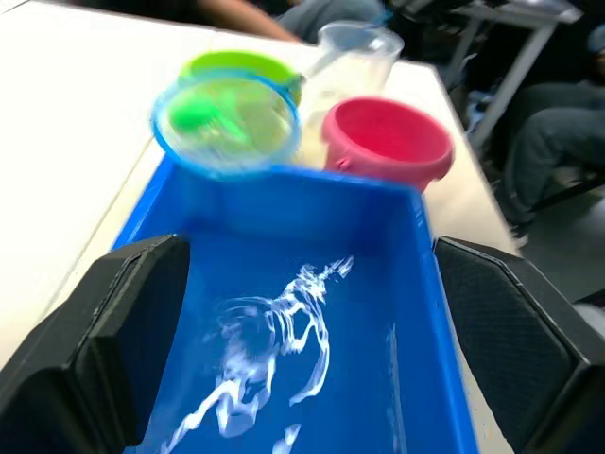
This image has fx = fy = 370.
Input: Depth order question: does the spot at [337, 165] come after the spot at [287, 402] going away from the camera? (Y/N)
Output: Y
Input: Depth order question: does the spot at [155, 296] come after the spot at [343, 325] going away from the camera? (Y/N)
Output: N
Input: Depth order question: does the spot at [206, 424] come after the spot at [290, 276] going away from the camera? (Y/N)
Output: N
Input: Depth estimate for the spot at [136, 311], please. Use mm.
Output: 64 mm.
